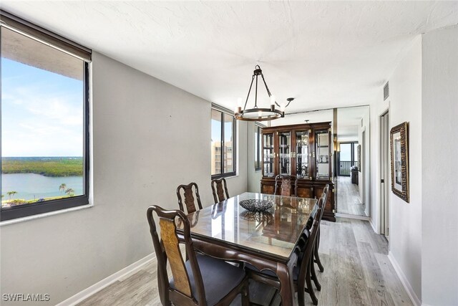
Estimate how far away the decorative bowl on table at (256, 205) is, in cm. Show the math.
Edge pixels: (239, 205), (272, 205)
Physical span ≈ 38.7 cm
Span in pixels = 272 − 239 = 33 px
Focal length ≈ 190 px
Distance = focal length × physical span / span in pixels = 190 × 38.7 / 33 = 222.8 cm
